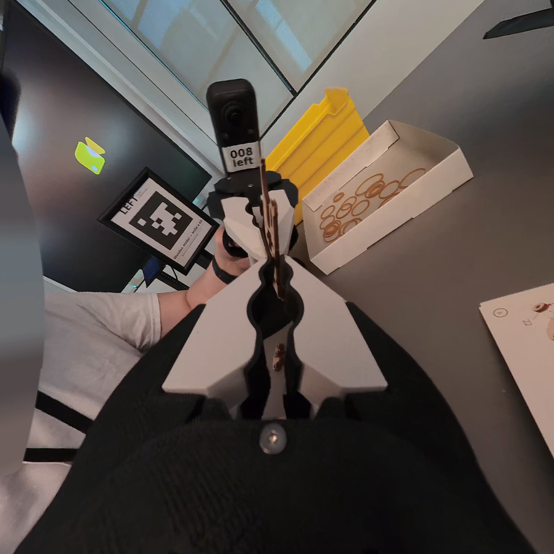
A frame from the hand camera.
### The white box near 419,192 is how far from the camera? In centimeters, please. Format: JSON
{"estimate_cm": 22.0}

### Point 522,235 is how far from the camera? In centimeters, please. Format: JSON
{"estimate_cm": 15.6}

### Point 118,3 is how far from the camera? In centimeters, please. Format: JSON
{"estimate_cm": 196.5}

### Point 505,87 is how far from the camera? In centimeters, please. Format: JSON
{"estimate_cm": 24.5}

### Point 342,190 is how far from the camera? In centimeters, please. Format: JSON
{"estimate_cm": 39.0}

### Point 539,427 is how far from the camera? In centimeters, please. Format: JSON
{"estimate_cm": 9.9}

